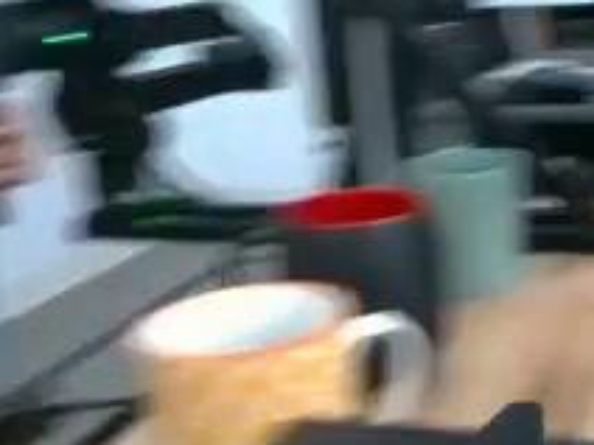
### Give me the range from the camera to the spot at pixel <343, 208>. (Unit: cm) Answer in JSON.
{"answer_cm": 58}

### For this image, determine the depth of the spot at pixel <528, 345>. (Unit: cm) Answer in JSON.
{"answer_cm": 58}

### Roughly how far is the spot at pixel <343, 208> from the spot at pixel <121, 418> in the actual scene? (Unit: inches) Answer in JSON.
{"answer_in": 7}

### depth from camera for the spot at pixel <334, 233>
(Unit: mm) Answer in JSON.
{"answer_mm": 509}

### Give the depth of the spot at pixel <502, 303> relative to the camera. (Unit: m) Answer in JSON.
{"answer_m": 0.66}

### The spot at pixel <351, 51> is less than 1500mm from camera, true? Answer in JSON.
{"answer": true}

